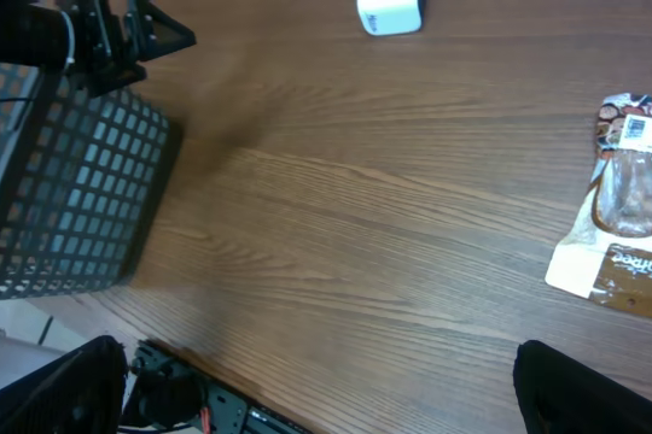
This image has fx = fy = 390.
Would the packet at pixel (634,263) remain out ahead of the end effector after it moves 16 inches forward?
No
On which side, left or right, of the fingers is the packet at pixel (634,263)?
Right
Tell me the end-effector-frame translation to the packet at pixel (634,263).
11.9 inches to the right, 5.2 inches down and 10.3 inches forward
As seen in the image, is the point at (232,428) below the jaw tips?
Yes
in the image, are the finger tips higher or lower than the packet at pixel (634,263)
Lower
